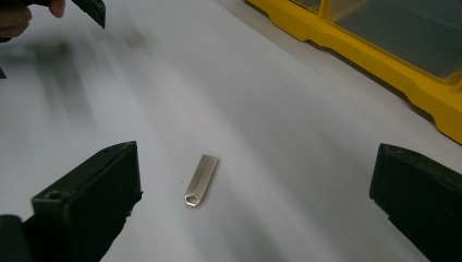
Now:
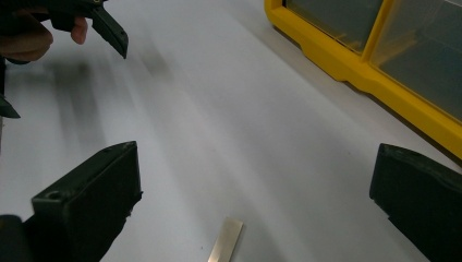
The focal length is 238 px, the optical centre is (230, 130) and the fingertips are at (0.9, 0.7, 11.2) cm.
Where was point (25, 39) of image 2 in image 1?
[5, 14]
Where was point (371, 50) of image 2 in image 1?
[325, 8]
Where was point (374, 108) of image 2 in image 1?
[333, 61]
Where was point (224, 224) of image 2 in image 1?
[201, 159]
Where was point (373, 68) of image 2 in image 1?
[329, 24]
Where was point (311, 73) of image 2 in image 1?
[278, 37]
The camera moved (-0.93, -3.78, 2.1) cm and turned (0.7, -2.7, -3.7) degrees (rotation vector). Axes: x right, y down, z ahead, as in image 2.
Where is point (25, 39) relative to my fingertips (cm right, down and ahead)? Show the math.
Match in image 1: (5, 14)
Lens distortion: small
Without the rotation = (5, 14) rotated by (-0.7, 2.7, 3.7) degrees = (34, 9)
Disparity in y = 9 - 39 = -30 px
Pixels from centre = 9 - 130 = -121 px
Depth = (focal length * move down - pixels from centre * move ahead) / disparity = (238 * (-3.78) - (-121) * 2.1) / (-30) = (-899.64 - (-254.1)) / (-30) = -645.54 / (-30) = 21.5 cm
Right of the camera ≈ -18.7 cm
Down from the camera ≈ -8.3 cm
Offset = (right, down, depth) - fingertips = (-18.7, -8.3, 21.5) - (0.9, 0.7, 11.2) = (-19.6, -9.0, 10.3) cm
Between the fingers? no
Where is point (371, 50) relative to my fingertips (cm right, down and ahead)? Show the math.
Match in image 1: (325, 8)
Lens distortion: small
Without the rotation = (325, 8) rotated by (-0.7, 2.7, 3.7) degrees = (345, 16)
Disparity in y = 16 - 50 = -34 px
Pixels from centre = 16 - 130 = -114 px
Depth = (focal length * move down - pixels from centre * move ahead) / disparity = (238 * (-3.78) - (-114) * 2.1) / (-34) = (-899.64 - (-239.4)) / (-34) = -660.24 / (-34) = 19.4 cm
Right of the camera = (x - centre x) * depth / focal length = (371 - 230) * 19.4 / 238 = 11.5 cm
Down from the camera = (y - centre y) * depth / focal length = (50 - 130) * 19.4 / 238 = -6.5 cm
Offset = (right, down, depth) - fingertips = (11.5, -6.5, 19.4) - (0.9, 0.7, 11.2) = (10.6, -7.2, 8.2) cm
Between the fingers? no
